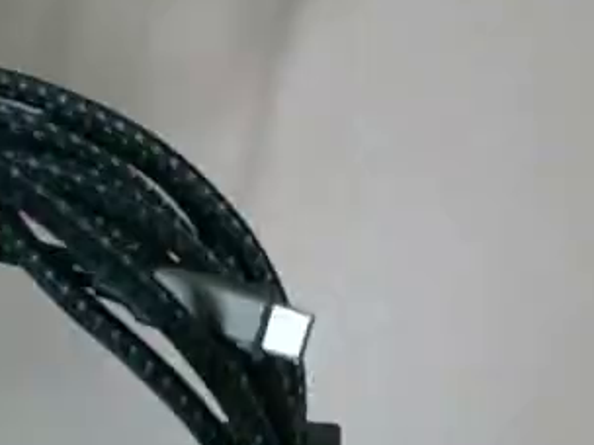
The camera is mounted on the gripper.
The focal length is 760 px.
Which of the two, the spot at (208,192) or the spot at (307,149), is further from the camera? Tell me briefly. The spot at (307,149) is more distant.
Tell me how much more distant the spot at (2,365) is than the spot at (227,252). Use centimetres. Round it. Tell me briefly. 25 cm farther.
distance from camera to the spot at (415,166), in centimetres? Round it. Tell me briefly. It's about 34 cm away.
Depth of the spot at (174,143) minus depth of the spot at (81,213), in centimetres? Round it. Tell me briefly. The spot at (174,143) is farther by 22 cm.
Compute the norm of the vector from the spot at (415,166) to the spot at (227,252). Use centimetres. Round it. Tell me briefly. approx 22 cm
